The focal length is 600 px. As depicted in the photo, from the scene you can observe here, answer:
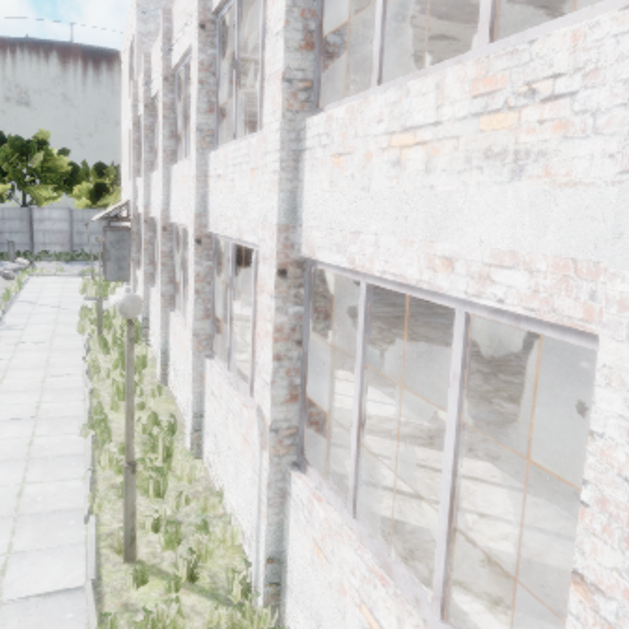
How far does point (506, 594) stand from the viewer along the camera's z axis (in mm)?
5664

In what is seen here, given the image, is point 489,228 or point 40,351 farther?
point 40,351

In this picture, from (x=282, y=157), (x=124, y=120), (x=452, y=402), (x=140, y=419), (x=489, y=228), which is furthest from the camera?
(x=124, y=120)

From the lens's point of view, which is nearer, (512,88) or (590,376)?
(512,88)

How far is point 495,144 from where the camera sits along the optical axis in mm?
3151

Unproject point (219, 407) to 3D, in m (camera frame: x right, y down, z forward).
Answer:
(-1.54, 1.45, 9.37)

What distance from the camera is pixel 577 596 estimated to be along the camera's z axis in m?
2.50

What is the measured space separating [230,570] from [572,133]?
672 centimetres

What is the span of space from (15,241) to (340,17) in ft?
147

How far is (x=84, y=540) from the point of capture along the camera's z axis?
7954 millimetres

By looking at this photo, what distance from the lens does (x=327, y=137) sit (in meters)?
5.15

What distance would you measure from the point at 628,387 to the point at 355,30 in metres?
10.7

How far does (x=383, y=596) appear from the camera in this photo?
443 cm

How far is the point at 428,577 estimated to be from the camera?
228 inches

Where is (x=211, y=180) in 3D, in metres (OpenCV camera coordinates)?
(-1.71, -2.21, 9.57)

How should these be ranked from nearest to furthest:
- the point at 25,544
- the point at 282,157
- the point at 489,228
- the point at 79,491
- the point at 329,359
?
the point at 489,228, the point at 282,157, the point at 329,359, the point at 25,544, the point at 79,491

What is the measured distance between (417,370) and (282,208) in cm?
788

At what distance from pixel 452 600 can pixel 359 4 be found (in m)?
8.80

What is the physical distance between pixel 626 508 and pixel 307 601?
434 centimetres

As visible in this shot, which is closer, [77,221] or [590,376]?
[590,376]

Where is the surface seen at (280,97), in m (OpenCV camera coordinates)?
(-0.34, -2.09, 5.65)

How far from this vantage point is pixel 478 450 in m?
8.90

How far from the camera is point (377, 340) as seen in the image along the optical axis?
15.7 meters
